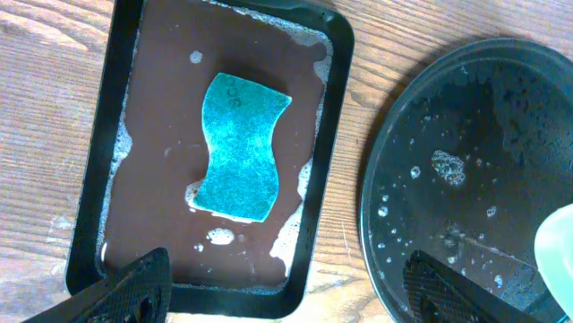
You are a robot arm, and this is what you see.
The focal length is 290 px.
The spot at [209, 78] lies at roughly 26.2 centimetres from the camera.
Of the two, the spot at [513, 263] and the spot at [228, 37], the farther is the spot at [513, 263].
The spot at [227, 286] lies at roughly 27.7 centimetres from the camera.
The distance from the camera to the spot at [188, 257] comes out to 26.7 centimetres.
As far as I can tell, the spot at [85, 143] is 24.7 centimetres from the camera.
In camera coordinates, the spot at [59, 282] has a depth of 24.8 centimetres.
